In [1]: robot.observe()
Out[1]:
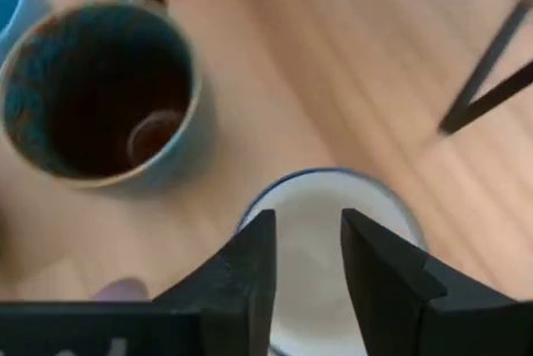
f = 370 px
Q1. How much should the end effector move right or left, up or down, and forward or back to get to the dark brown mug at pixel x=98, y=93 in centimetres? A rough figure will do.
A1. Left: 12 cm, up: 1 cm, forward: 13 cm.

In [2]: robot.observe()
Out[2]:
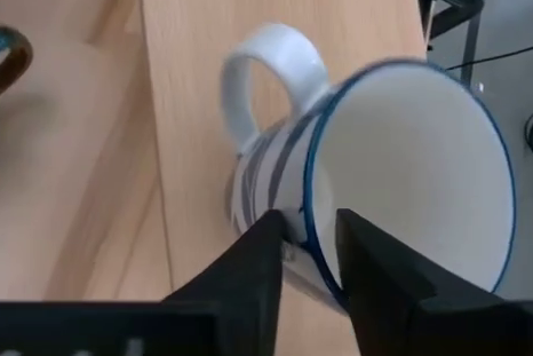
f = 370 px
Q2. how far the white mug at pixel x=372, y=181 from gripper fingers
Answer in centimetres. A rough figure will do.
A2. Approx. 5 cm.

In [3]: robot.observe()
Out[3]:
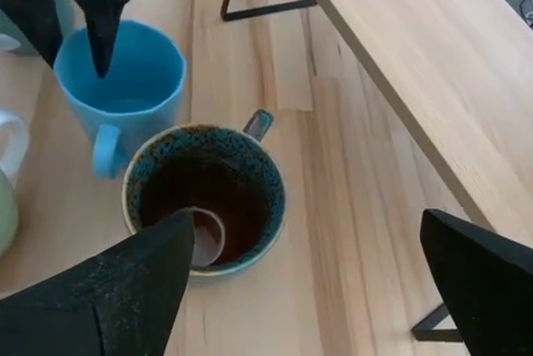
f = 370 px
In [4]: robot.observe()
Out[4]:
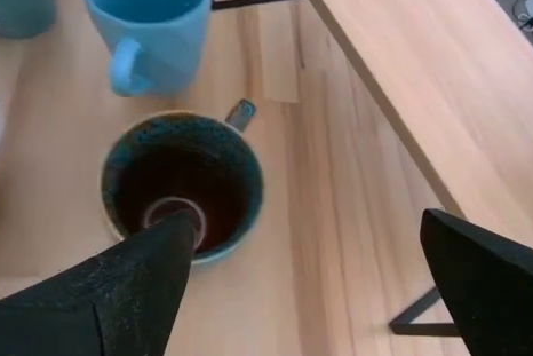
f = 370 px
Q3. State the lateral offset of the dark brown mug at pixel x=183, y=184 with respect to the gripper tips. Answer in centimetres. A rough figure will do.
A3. Left: 9 cm.

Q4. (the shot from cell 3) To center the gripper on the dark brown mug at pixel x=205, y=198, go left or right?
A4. Left.

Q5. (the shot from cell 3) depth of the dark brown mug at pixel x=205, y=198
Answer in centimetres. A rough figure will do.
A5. Approx. 31 cm.

